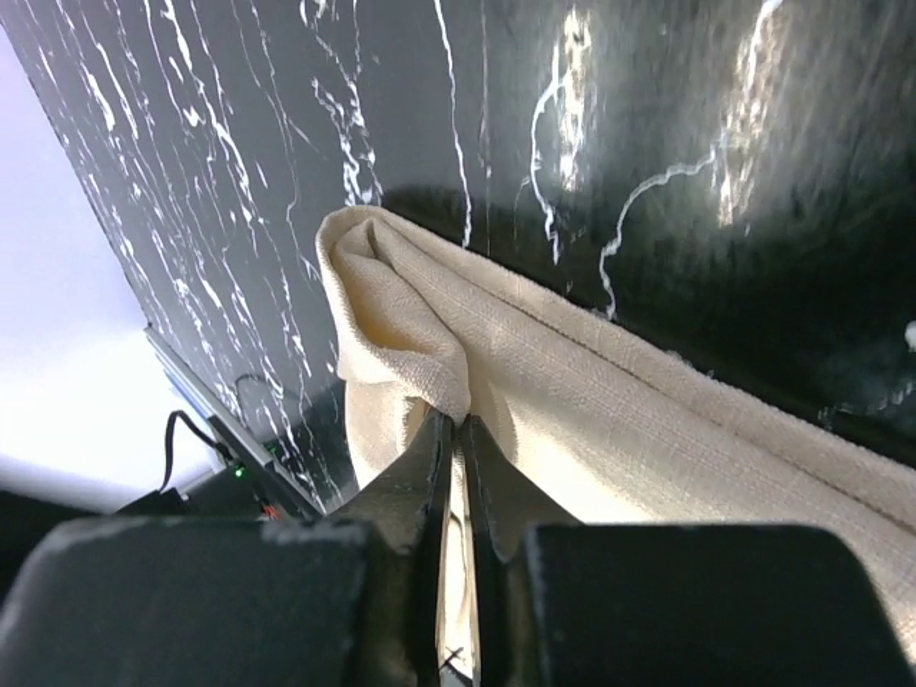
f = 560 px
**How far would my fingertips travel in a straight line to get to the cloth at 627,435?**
About 4.5 cm.

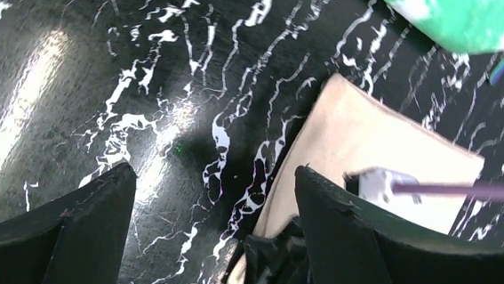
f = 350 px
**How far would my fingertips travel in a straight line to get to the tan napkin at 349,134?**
About 25.9 cm.

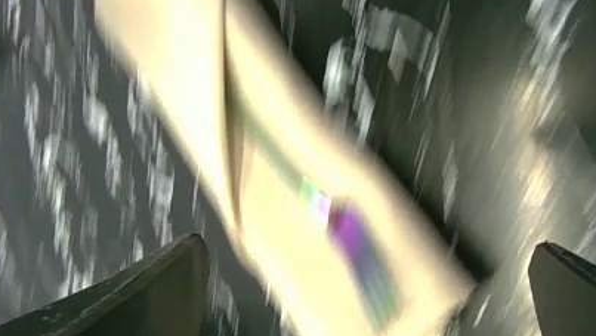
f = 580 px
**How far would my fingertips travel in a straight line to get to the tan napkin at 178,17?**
About 19.2 cm.

